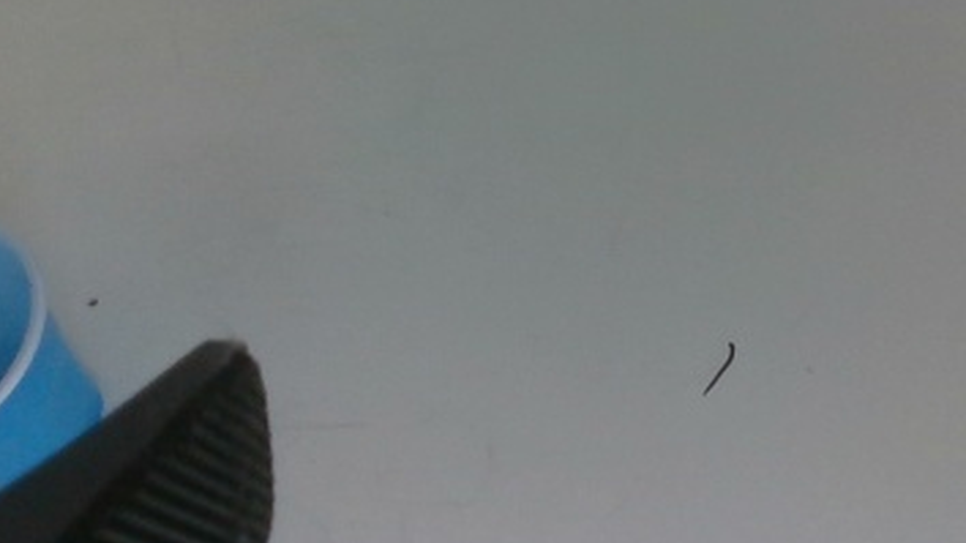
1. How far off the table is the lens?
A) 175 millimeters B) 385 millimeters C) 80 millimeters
B
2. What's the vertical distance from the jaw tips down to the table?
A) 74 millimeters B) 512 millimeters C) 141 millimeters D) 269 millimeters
D
